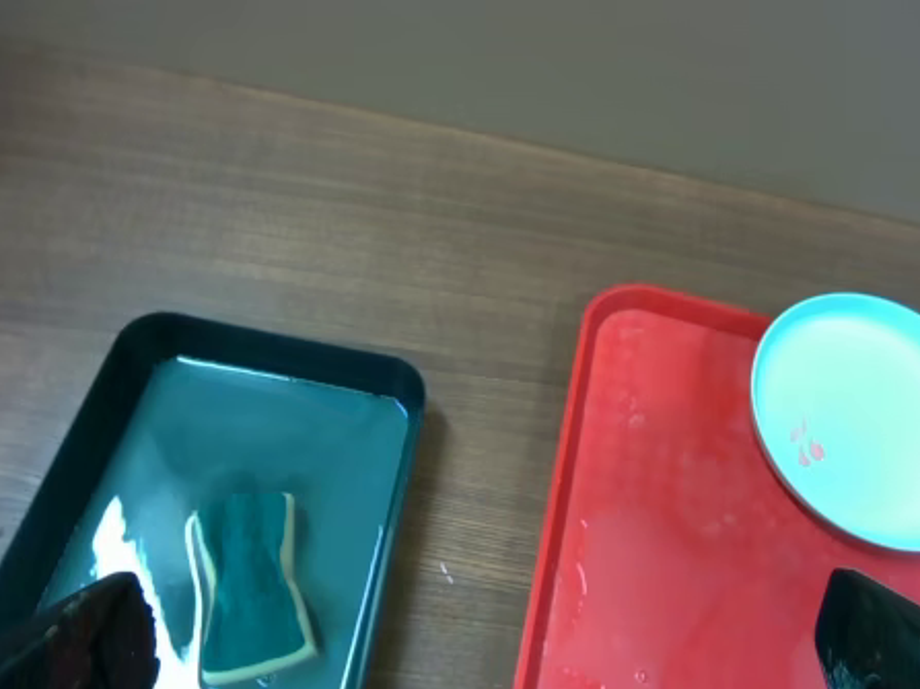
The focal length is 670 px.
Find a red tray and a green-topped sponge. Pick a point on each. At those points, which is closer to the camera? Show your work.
Red tray: at (684, 564), depth ≈ 40.4 cm
Green-topped sponge: at (260, 640), depth ≈ 32.8 cm
Depths: 32.8 < 40.4
Answer: green-topped sponge
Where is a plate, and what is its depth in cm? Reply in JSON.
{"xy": [877, 404], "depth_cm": 47.8}
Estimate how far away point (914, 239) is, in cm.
58.0
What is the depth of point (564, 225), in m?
0.534
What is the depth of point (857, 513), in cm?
43.4
